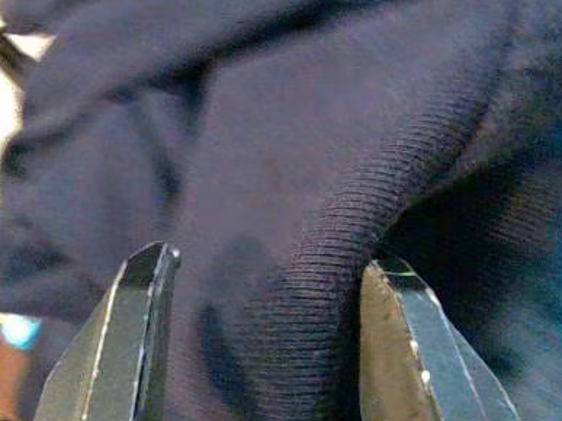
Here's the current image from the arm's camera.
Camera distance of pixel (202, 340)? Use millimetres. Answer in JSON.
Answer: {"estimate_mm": 110}
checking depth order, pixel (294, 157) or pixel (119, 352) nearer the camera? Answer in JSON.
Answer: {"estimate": "pixel (119, 352)"}
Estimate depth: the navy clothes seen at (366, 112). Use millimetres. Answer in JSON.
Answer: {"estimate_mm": 105}
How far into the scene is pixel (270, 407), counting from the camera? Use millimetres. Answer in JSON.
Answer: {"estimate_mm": 100}
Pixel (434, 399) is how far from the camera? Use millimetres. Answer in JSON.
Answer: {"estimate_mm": 73}
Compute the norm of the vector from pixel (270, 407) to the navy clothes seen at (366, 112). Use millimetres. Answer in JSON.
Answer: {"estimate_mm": 53}
